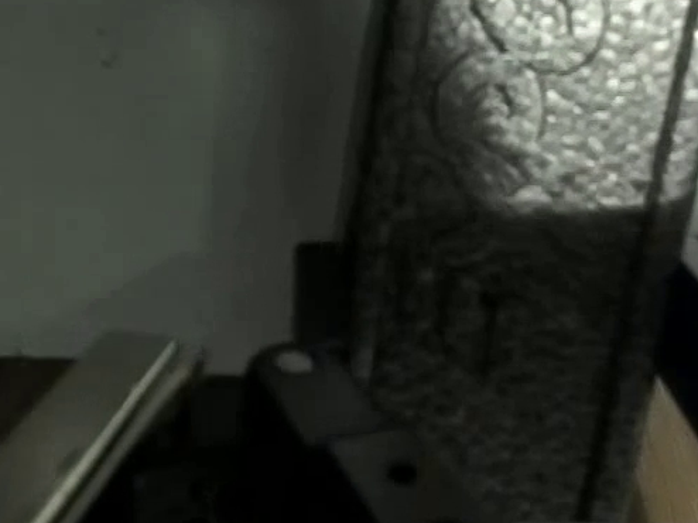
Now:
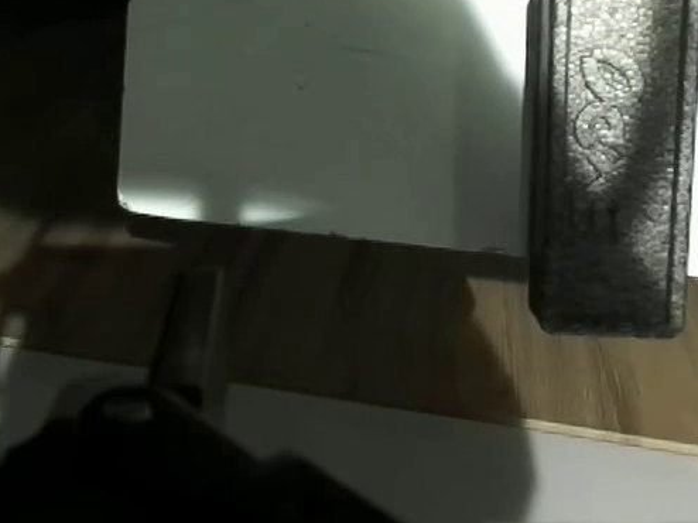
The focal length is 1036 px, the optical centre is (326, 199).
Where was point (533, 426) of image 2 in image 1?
out of view
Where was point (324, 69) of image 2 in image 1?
[105, 21]
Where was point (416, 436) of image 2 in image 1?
out of view
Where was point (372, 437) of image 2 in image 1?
out of view
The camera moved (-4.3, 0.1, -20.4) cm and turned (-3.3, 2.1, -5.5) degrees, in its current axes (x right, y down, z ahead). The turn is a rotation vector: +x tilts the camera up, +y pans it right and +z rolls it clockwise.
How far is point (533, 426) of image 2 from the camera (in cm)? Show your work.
In image 1: out of view, so can't triangulate
Depth by eye ≈ 60.5 cm
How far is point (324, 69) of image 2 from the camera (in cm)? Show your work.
In image 1: (105, 21)
Lens distortion: small
With the camera's turn undone = (105, 21) rotated by (3.3, -2.1, 5.5) degrees = (83, -66)
Disparity in x = 83 - 324 = -241 px
Pixels from centre = 83 - 326 = -243 px
Depth = (focal length · move right - pixels from centre · move ahead) / disparity = (1036 · (-4.3) - (-243) · (-20.4)) / (-241) = (-4454.8 - 4957.2) / (-241) = -9412 / (-241) = 39.1 cm
